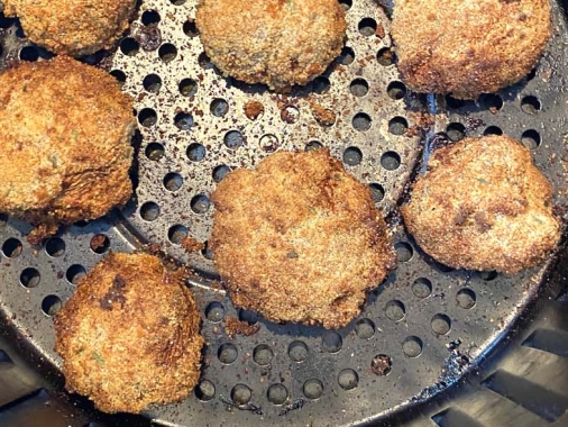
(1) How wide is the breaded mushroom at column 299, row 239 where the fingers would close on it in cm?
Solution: 4.7 centimetres
